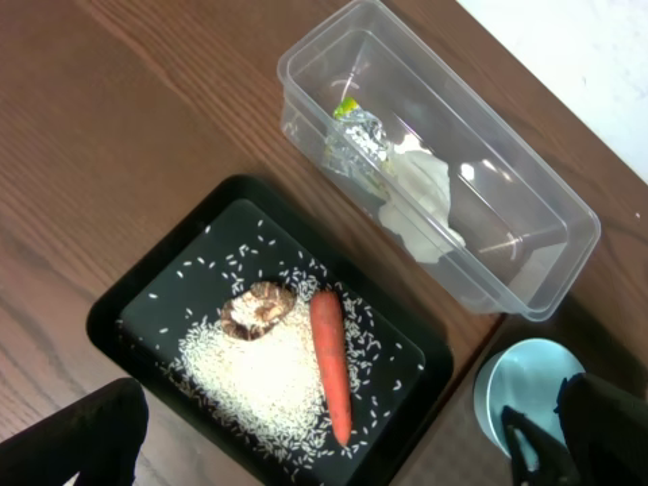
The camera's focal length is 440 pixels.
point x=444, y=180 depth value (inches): 17.7
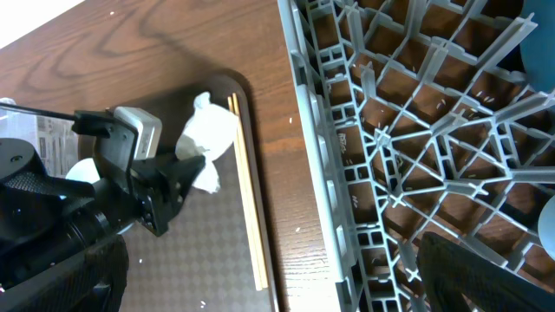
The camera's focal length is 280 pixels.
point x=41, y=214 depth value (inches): 8.5
